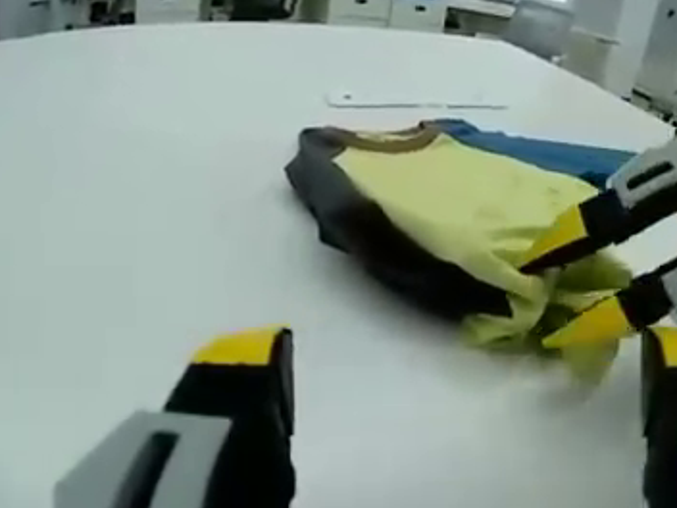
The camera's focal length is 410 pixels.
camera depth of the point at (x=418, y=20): 2211mm
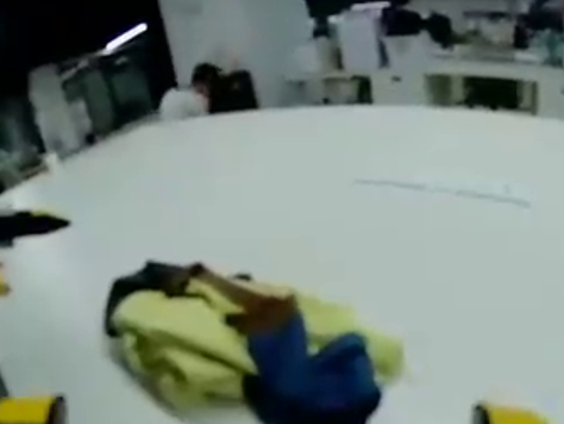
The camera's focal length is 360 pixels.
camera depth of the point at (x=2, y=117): 3990mm
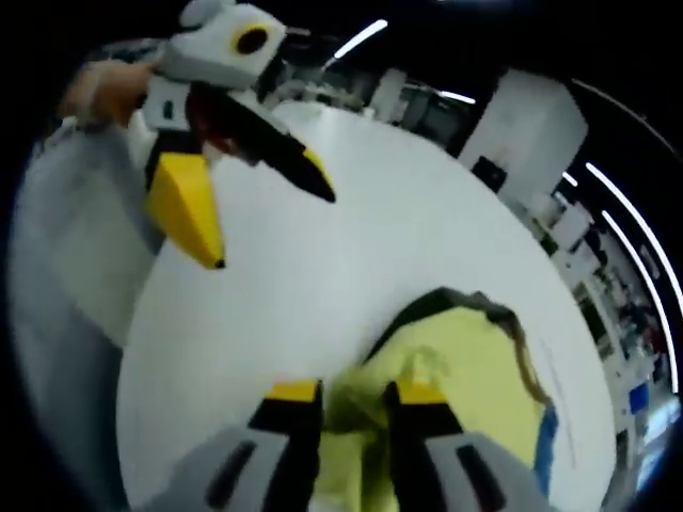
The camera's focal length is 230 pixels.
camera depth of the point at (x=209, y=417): 104mm
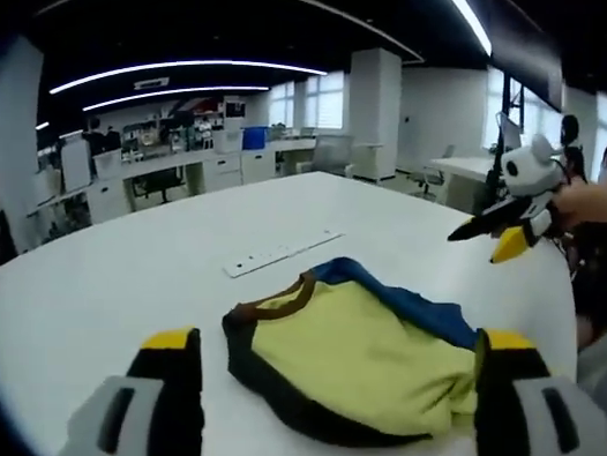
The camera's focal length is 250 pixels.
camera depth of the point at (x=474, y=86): 3299mm
